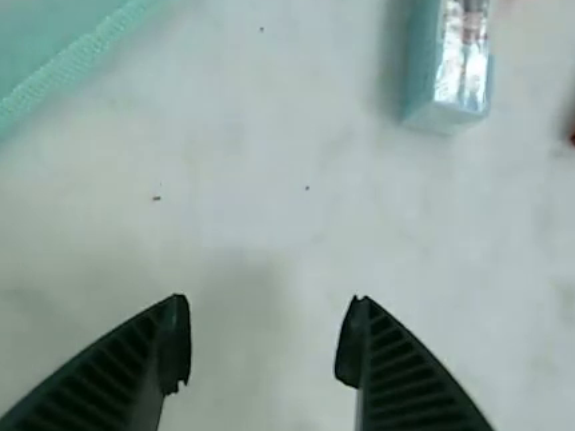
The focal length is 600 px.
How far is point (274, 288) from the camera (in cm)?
17.8
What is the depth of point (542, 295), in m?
0.191
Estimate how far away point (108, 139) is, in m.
0.179
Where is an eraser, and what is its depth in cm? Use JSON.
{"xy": [454, 27], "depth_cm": 18.4}
